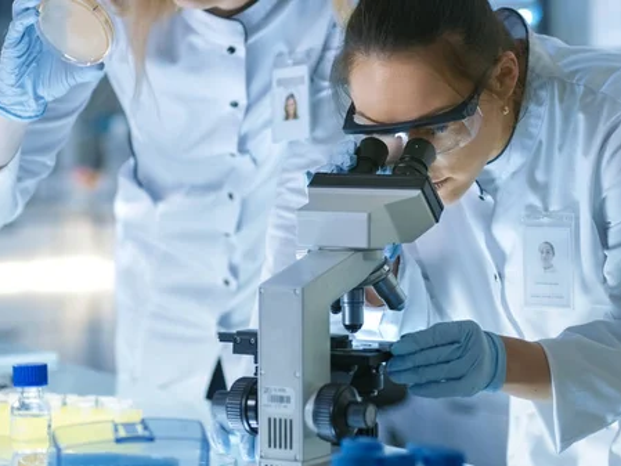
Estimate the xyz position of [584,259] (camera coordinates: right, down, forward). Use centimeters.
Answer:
(44, 4, 185)

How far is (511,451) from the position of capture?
2.09 meters

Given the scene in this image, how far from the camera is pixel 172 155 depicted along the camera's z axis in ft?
8.77

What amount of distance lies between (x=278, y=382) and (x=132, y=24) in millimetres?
1289

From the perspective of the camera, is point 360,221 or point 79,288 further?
point 79,288

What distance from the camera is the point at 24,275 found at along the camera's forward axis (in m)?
7.23

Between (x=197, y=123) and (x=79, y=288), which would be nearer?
(x=197, y=123)

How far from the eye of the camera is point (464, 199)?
6.69 feet

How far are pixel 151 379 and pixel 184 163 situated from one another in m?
0.54

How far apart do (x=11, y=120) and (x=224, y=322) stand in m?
0.74

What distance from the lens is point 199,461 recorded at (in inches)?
64.4

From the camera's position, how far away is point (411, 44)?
5.41ft

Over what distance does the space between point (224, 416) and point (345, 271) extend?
243mm

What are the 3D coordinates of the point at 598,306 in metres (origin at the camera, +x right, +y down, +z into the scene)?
(0.46, 0.12, 1.86)

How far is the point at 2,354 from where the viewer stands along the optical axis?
264 cm

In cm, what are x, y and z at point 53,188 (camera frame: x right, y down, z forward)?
(-169, -29, 770)

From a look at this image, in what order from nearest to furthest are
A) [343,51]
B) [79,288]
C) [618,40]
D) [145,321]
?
[343,51], [145,321], [618,40], [79,288]

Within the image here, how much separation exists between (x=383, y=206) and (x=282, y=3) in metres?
1.22

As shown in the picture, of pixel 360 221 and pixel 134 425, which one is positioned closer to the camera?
pixel 360 221

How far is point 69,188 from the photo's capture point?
305 inches

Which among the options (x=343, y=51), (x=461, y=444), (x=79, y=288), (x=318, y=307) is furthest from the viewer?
(x=79, y=288)

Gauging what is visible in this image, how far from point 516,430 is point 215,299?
912 mm

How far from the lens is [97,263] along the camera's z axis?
7.57 meters
